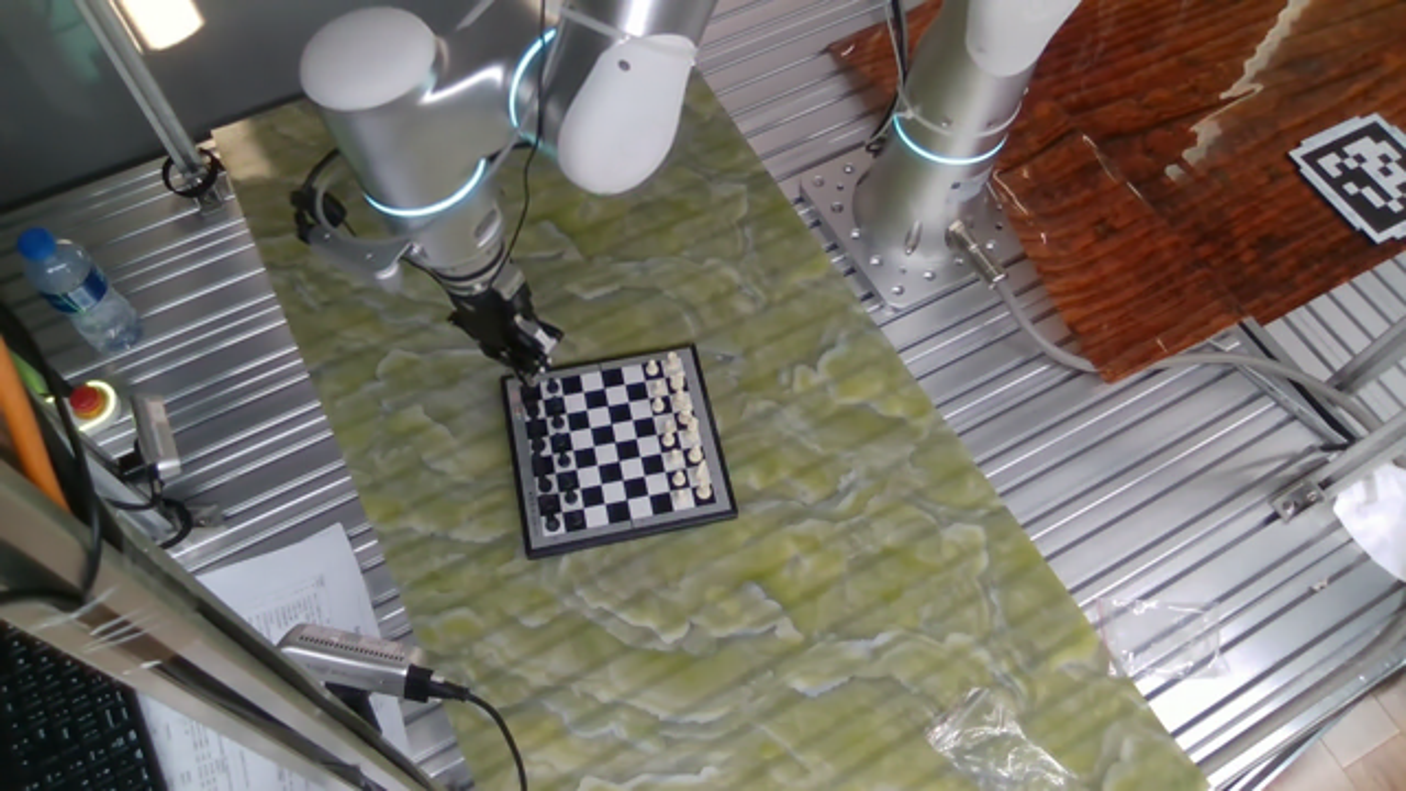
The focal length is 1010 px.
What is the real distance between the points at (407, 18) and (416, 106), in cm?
5.9
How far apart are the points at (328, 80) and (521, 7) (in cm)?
14.9
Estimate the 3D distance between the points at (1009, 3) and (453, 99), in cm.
49.2
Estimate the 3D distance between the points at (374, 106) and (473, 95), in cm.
6.9
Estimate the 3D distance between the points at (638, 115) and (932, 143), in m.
0.474
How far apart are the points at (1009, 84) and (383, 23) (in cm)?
60.8
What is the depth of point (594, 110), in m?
0.682
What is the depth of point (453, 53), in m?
0.699
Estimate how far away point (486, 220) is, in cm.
82.9
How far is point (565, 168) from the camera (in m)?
0.714
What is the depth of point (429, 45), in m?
0.692
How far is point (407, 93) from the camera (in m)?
0.693
